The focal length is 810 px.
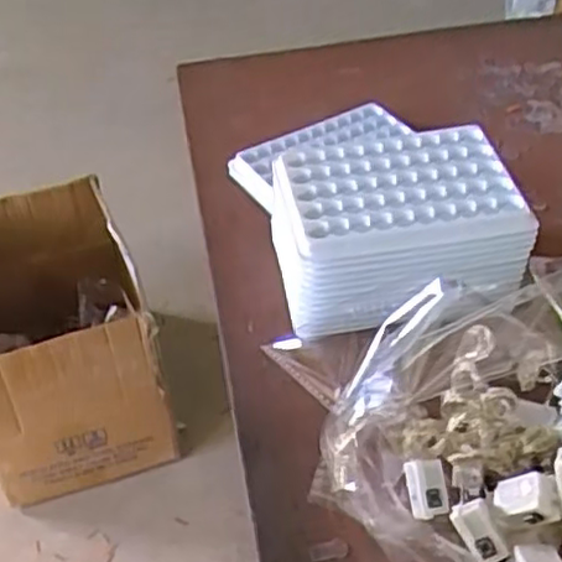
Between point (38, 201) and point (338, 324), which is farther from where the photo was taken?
point (38, 201)

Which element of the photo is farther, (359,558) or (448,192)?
(448,192)

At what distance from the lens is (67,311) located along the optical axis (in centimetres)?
137.6

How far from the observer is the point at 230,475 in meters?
1.261

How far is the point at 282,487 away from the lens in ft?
1.298

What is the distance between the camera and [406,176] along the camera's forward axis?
47.4 centimetres

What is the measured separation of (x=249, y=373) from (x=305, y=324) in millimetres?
42

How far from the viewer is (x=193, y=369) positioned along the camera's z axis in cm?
151.9

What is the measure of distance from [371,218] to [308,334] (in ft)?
0.250

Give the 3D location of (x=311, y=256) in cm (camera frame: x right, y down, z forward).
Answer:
(1.6, -1.3, 43.0)

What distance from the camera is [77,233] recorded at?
4.387 feet

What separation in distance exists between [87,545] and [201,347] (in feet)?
1.536

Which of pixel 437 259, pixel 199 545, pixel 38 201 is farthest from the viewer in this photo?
pixel 38 201

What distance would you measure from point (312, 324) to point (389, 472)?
0.113 metres

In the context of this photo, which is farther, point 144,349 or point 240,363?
point 144,349

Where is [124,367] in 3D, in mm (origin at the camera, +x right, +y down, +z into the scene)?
(-212, 116, 1081)

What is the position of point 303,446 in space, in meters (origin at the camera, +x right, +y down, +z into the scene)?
(0.012, 0.085, 0.412)

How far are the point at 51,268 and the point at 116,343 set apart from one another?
35.2cm

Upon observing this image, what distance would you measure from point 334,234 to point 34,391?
2.459 ft

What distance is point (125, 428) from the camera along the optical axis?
1158 mm

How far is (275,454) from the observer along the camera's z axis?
41.4 cm

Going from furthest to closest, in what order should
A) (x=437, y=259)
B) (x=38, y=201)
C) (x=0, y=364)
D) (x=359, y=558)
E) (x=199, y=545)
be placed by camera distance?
(x=38, y=201), (x=199, y=545), (x=0, y=364), (x=437, y=259), (x=359, y=558)

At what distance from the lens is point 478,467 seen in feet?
1.242
